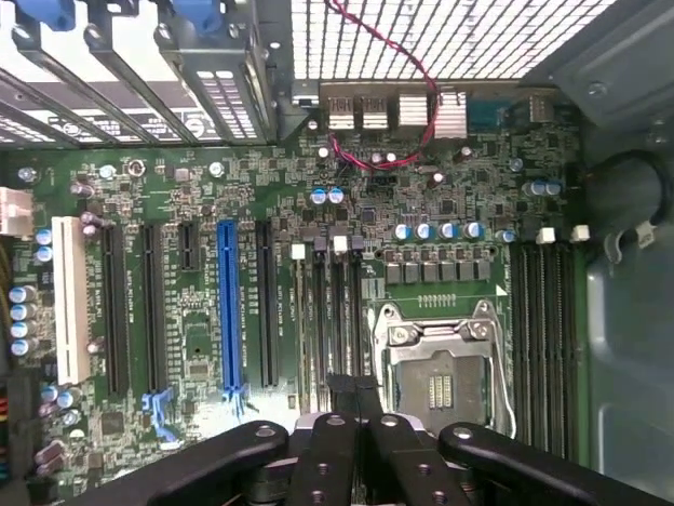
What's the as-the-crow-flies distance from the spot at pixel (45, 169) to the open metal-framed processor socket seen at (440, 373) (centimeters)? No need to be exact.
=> About 24 centimeters, straight-line.
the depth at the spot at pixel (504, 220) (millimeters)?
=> 248 millimeters from the camera.
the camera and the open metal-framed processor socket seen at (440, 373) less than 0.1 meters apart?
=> nope
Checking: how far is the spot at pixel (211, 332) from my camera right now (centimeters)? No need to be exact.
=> 23 centimeters.
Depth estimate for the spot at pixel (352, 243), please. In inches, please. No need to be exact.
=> Estimated at 9 inches.
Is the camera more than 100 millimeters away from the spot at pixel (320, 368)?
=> yep
